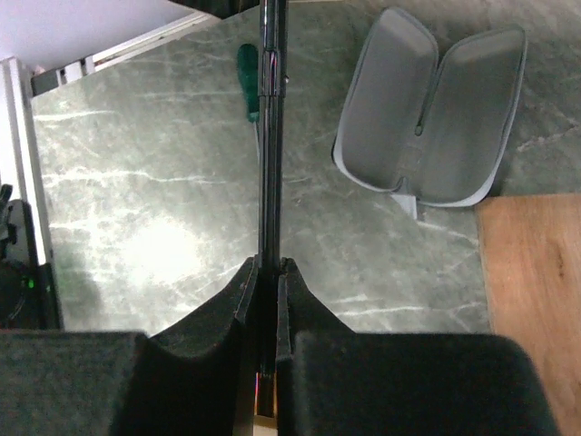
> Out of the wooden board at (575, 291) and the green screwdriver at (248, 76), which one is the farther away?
green screwdriver
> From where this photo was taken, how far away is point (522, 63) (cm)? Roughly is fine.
34
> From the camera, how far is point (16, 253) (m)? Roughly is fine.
0.41
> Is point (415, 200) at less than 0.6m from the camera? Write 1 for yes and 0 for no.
1
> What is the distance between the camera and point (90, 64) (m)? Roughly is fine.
0.50
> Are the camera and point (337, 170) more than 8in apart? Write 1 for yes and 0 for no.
1
